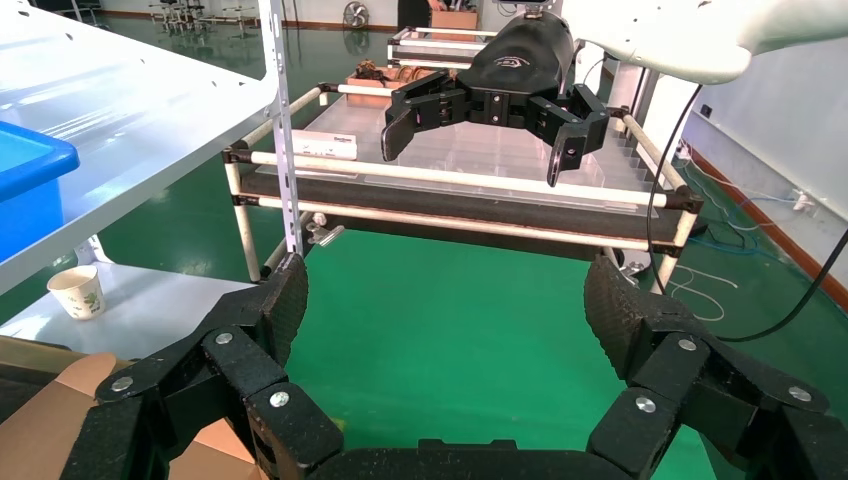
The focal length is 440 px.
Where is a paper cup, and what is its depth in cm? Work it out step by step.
Pixel: (79, 292)
Edge pixels: (69, 269), (82, 319)
Size in pixels = √((82 - 69)² + (319 - 269)²) = 52 px
Physical size ≈ 9.6 cm
Depth = focal length × physical size / size in pixels = 440 × 9.6 / 52 = 81.2 cm
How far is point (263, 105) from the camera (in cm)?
57.1
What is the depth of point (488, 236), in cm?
103.7
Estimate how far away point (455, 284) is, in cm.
74.5
